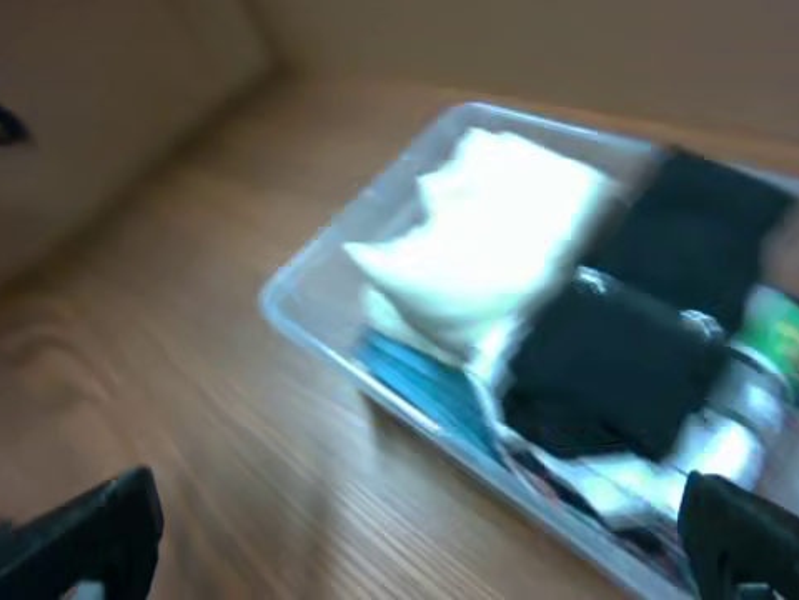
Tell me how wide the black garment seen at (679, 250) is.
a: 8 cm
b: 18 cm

a

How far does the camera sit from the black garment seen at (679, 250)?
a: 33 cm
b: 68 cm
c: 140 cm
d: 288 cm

a

